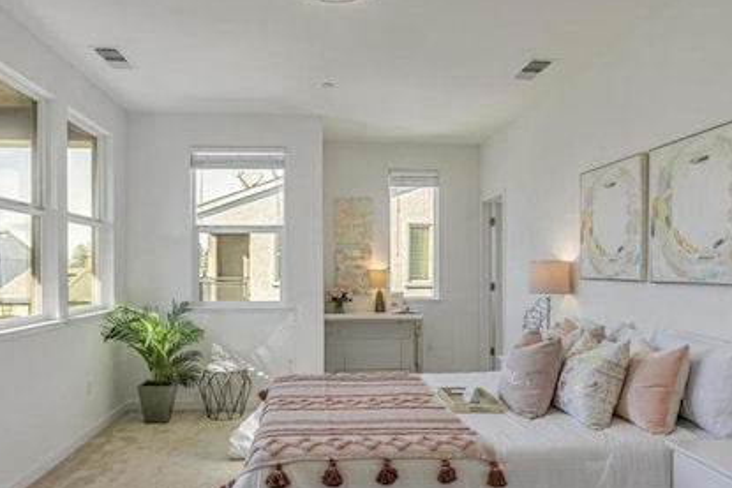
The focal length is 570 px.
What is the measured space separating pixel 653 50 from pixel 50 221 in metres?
3.86

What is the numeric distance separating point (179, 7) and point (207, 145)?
2.23m

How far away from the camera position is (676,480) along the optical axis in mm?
2235

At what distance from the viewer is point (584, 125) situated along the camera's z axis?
4.08 metres

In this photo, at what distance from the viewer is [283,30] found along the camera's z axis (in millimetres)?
3452

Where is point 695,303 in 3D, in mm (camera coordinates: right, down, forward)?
(1620, 299, 2800)

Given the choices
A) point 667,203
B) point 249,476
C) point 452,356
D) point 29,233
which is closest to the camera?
point 249,476

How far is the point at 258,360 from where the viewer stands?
5232 millimetres

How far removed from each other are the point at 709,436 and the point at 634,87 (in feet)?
6.69

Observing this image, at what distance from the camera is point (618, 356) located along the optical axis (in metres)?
2.70

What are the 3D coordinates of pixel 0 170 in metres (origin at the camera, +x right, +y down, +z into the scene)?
(-2.14, -0.43, 3.40)

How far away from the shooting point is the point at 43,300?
384 cm

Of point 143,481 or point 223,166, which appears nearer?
point 143,481

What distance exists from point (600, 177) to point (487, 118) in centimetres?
188

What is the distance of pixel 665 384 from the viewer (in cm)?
249

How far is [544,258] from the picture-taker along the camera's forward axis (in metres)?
4.71

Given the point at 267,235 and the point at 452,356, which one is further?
the point at 452,356

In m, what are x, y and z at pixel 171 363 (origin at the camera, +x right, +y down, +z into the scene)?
(-1.64, 1.02, 4.78)

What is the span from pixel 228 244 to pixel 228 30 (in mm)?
2370

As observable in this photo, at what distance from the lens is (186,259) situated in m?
5.28

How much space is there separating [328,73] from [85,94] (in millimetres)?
1836

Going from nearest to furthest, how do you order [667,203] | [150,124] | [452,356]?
[667,203], [150,124], [452,356]

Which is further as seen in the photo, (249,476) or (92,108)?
(92,108)
